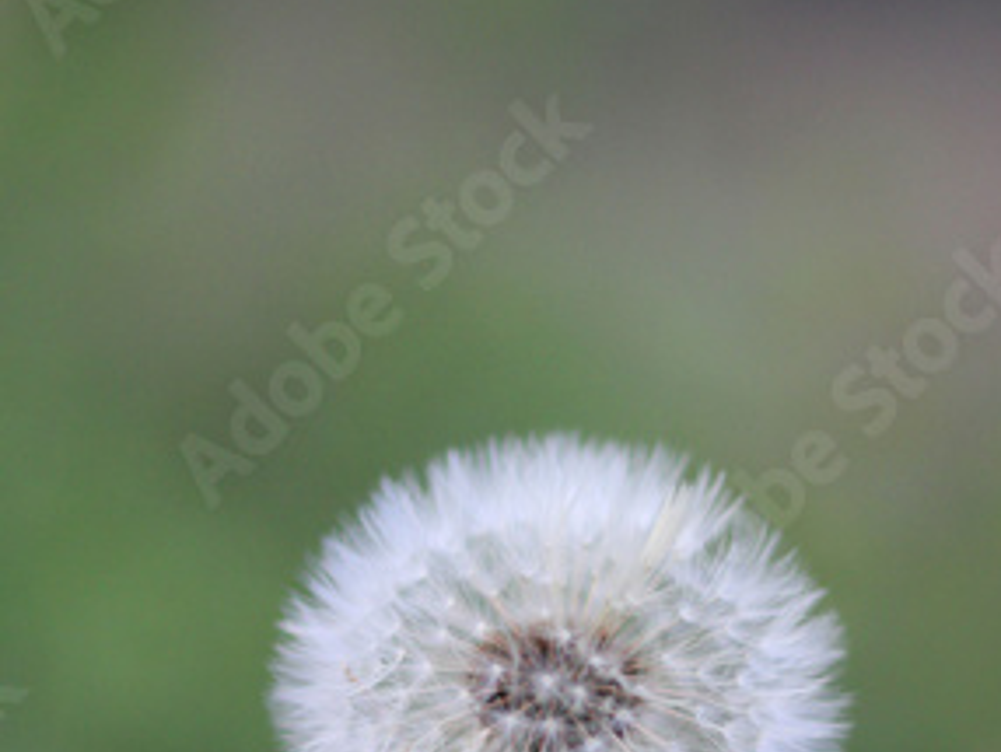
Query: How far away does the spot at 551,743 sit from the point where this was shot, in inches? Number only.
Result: 11.0
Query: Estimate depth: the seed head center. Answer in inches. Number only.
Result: 11.1
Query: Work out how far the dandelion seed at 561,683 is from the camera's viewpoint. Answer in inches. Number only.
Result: 11.1
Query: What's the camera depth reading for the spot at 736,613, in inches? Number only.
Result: 11.5
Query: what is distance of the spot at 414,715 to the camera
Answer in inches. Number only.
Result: 11.3
